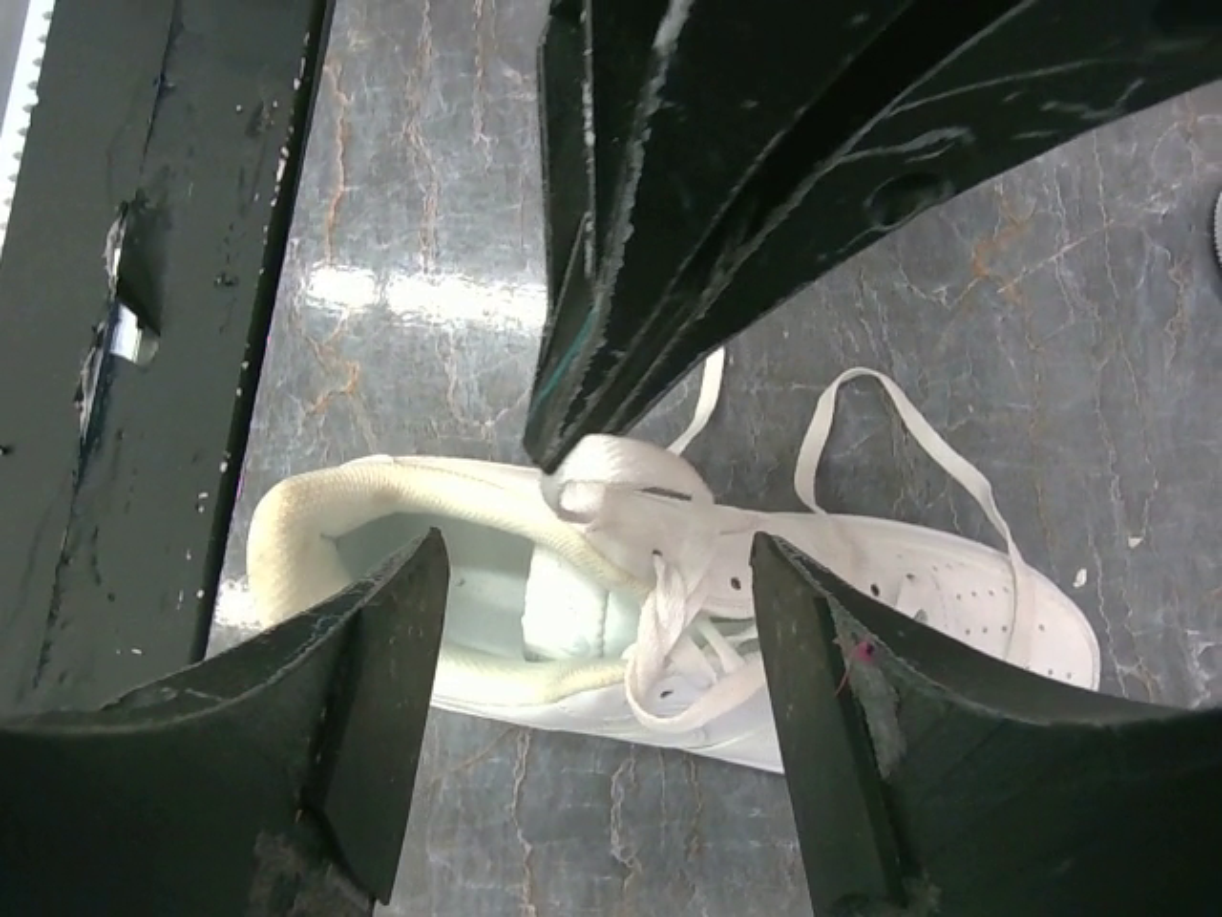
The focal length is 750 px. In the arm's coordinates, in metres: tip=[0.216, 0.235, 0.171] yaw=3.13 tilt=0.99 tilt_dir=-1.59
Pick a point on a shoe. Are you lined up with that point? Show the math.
Shoe: at (600, 612)
Spot straight below the gripper: (598, 562)
Gap right in the picture ≈ 0.001 m
Gap up in the picture ≈ -0.016 m
Picture right, in the arm's axes = (cos(yaw), sin(yaw)) = (cos(3.13), sin(3.13)) = (-1.000, 0.012)
Picture up, in the arm's axes = (-sin(yaw), cos(yaw)) = (-0.012, -1.000)
Move = gap right · picture right + gap up · picture up = 0.001 · (-1.000, 0.012) + (-0.016) · (-0.012, -1.000) = (-0.001, 0.016) m
New position = tip + move = (0.216, 0.235) + (-0.001, 0.016) = (0.215, 0.251) m
Length of the move = √((-0.001)² + 0.016²) = 0.016 m
Lined up (within 0.02 m)? 0.016 < 0.02, so yes
